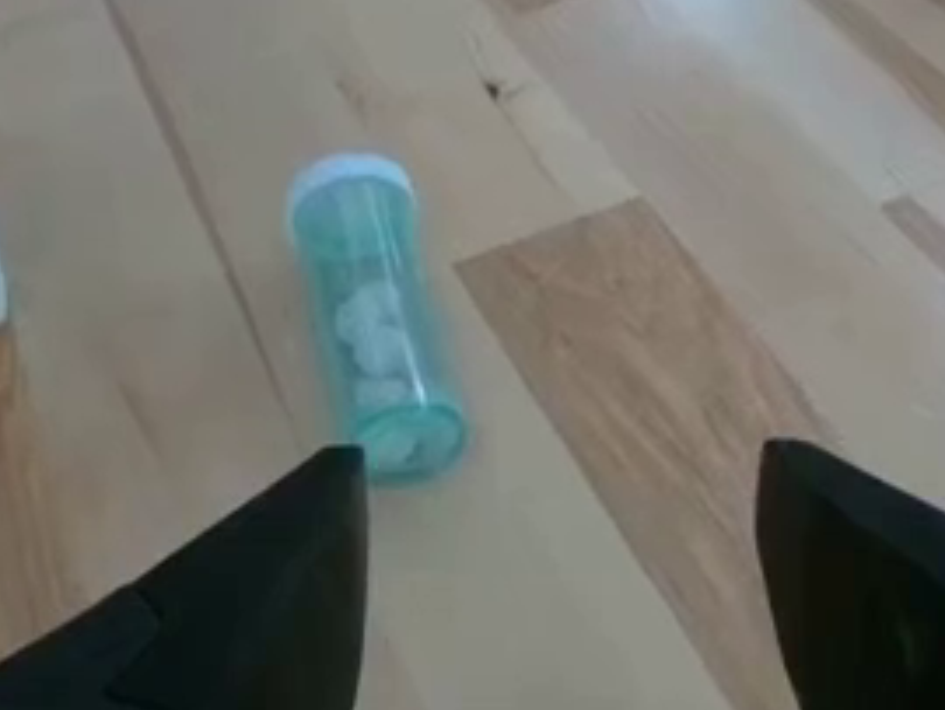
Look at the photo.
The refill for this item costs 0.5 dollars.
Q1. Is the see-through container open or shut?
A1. It is shut with a cap.

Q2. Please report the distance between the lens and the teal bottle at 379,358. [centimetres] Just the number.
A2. 20.7

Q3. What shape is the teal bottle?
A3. A cylinder

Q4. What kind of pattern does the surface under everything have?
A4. Wood grain planks

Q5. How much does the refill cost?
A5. The refill costs 0.5 dollars.

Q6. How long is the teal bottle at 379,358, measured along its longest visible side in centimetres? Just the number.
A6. 6.5

